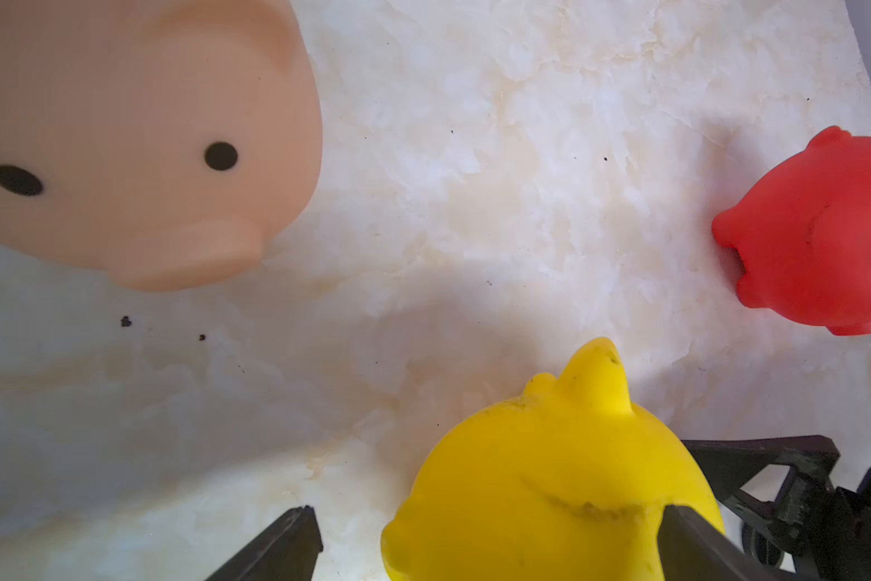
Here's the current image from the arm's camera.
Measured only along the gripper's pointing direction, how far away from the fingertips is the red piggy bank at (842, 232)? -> 153 millimeters
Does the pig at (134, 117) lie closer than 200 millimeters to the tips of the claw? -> yes
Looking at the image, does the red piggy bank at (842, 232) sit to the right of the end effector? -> yes
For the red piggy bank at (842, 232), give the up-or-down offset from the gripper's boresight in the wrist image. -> 33 millimeters up
